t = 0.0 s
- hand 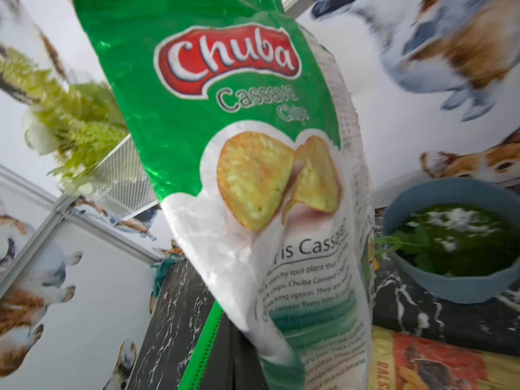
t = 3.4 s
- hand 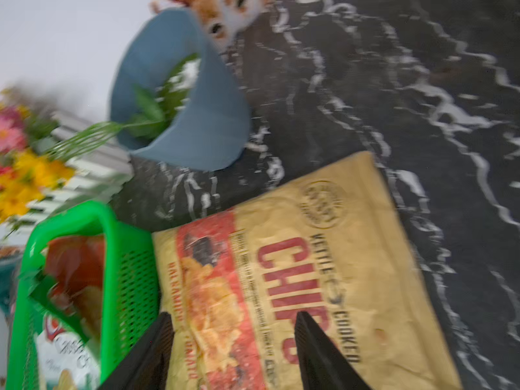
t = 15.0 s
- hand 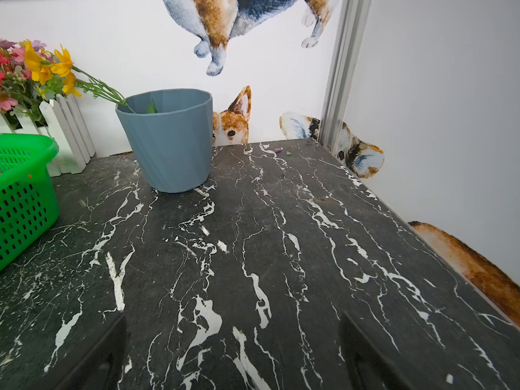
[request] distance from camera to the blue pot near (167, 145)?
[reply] About 275 millimeters.
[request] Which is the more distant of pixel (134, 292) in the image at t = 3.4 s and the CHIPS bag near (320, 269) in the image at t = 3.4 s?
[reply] Pixel (134, 292) in the image at t = 3.4 s.
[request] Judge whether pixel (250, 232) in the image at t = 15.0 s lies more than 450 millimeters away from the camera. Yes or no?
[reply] No.
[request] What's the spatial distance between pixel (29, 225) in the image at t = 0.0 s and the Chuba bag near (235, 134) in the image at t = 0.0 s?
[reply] About 843 millimeters.
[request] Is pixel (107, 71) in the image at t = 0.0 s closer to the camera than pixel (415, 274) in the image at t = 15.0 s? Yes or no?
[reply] Yes.
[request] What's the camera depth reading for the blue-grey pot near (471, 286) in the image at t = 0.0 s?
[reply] About 279 millimeters.
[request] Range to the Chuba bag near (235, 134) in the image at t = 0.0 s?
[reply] About 78 millimeters.
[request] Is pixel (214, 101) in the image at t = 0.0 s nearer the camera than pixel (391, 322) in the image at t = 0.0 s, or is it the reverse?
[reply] Pixel (214, 101) in the image at t = 0.0 s.
